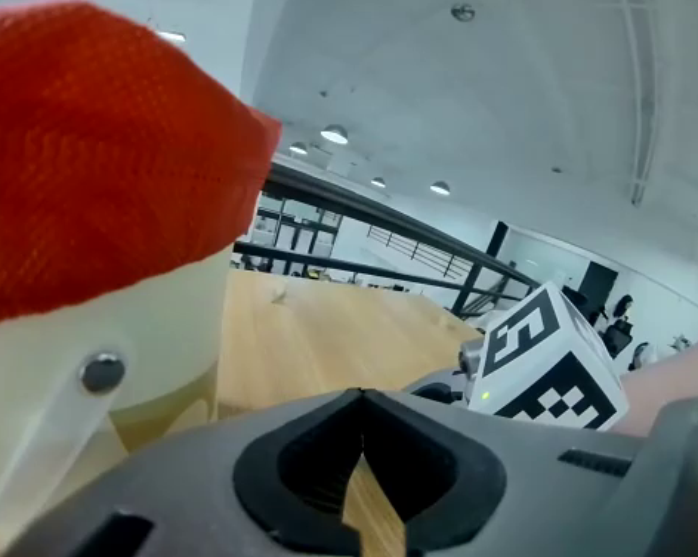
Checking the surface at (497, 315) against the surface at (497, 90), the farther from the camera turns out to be the surface at (497, 90).
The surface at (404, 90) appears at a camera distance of 3.12 metres.
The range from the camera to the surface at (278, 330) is 0.34 metres.
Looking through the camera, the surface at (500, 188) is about 4.50 metres away.
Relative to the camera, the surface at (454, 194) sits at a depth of 5.49 metres.
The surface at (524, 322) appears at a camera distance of 0.11 metres.
